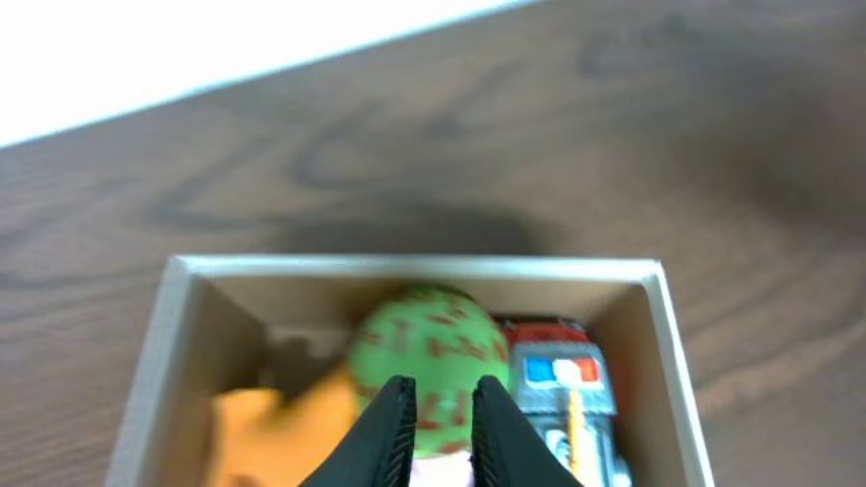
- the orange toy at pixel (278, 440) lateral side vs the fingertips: left
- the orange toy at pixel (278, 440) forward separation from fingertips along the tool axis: 0.053 metres
